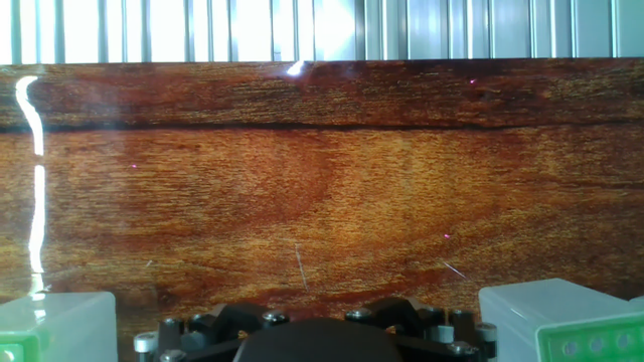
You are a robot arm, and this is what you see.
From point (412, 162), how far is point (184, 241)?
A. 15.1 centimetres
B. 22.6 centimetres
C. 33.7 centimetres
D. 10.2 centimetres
B
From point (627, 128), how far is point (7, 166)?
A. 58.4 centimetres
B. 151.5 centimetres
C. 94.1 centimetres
A
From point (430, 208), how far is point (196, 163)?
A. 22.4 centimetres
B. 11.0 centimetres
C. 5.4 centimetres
A
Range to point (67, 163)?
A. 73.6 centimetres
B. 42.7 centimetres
B
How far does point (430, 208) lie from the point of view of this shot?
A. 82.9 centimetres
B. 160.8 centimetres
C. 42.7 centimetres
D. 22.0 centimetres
C
